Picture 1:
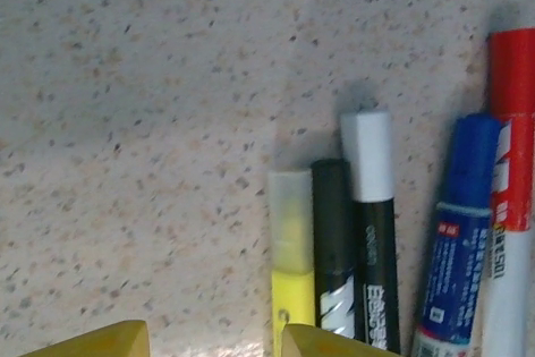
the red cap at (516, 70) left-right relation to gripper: Right.
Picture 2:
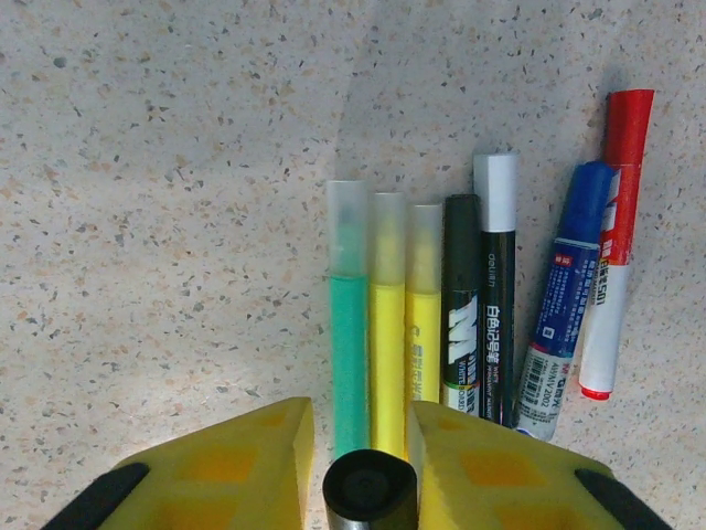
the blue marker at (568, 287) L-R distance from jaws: Right by 4 in.
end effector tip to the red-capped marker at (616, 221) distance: 6 in.
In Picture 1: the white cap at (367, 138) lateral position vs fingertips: Right by 2 in.
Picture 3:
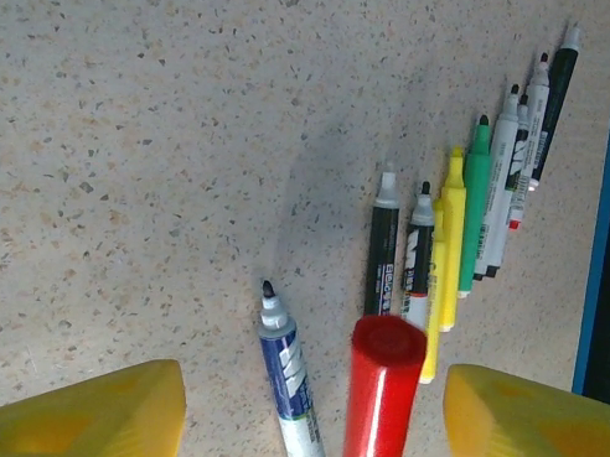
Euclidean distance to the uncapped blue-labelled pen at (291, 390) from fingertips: 6 in.
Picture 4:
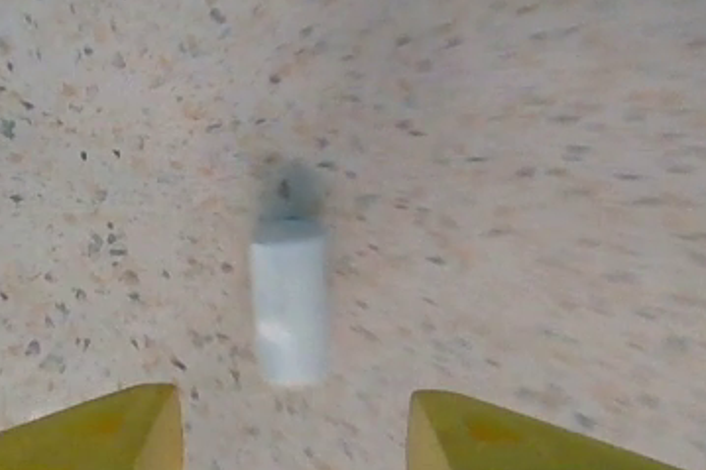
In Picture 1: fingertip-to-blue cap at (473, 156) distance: 5 in.
